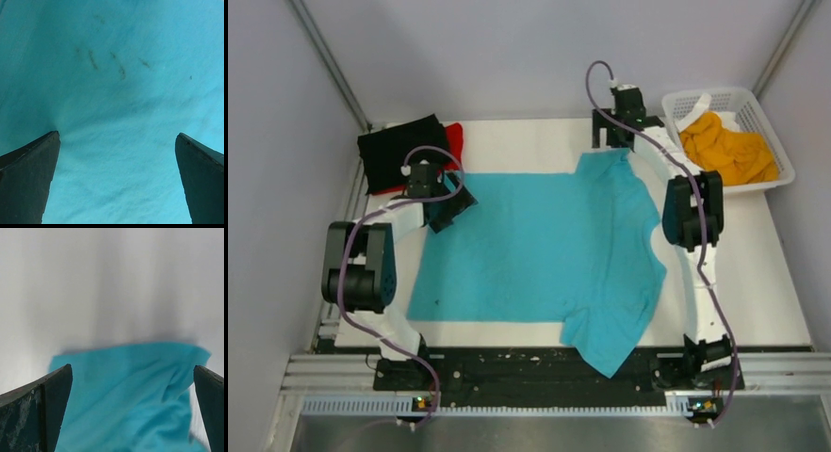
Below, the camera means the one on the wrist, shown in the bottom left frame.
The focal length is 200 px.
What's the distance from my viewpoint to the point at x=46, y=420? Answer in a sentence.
The point at x=46, y=420 sits 11.1 centimetres from the camera.
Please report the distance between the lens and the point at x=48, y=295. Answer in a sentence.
In camera coordinates, the point at x=48, y=295 has a depth of 21.4 centimetres.
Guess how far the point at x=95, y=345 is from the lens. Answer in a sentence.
The camera sees the point at x=95, y=345 at a depth of 20.9 centimetres.
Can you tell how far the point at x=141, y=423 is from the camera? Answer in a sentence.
By my estimate, the point at x=141, y=423 is 20.5 centimetres from the camera.
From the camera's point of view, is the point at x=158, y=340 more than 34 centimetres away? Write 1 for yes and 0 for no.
0
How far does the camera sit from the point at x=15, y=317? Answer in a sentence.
The range from the camera to the point at x=15, y=317 is 22.1 centimetres.
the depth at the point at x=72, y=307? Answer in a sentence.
In this image, the depth of the point at x=72, y=307 is roughly 21.0 centimetres.
